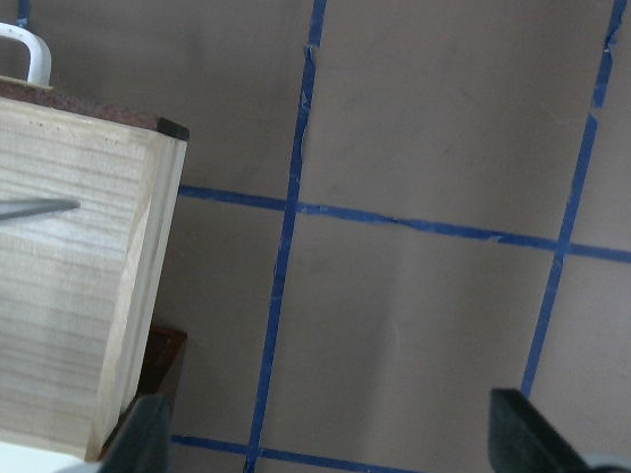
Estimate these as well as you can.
From the hand camera's perspective, the white bar handle at <40, 57> is offset from the gripper centerline by 13.7 centimeters up.
To be in line with the white bar handle at <40, 57>, the fingertips should slide 16.0 centimeters left.
The depth of the white bar handle at <40, 57> is 31.3 centimeters.
